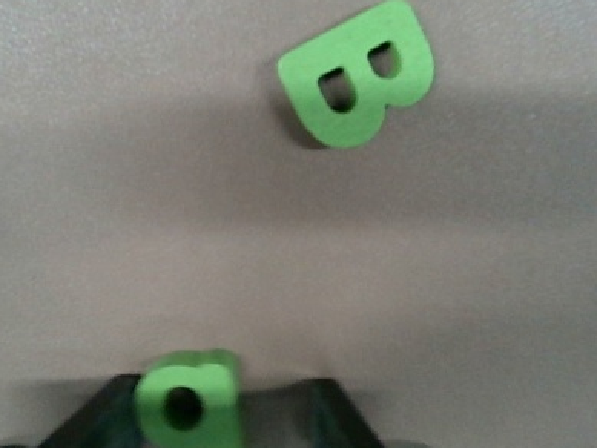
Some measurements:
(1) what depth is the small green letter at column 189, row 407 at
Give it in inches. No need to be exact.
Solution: 6 inches
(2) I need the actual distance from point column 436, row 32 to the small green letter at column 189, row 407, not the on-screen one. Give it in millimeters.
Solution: 108 millimeters
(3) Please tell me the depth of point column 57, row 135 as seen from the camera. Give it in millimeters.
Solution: 133 millimeters
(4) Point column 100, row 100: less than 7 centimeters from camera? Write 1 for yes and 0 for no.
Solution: 0
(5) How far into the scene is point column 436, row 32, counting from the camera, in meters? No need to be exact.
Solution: 0.13 meters
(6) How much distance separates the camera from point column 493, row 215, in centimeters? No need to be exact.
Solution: 15 centimeters
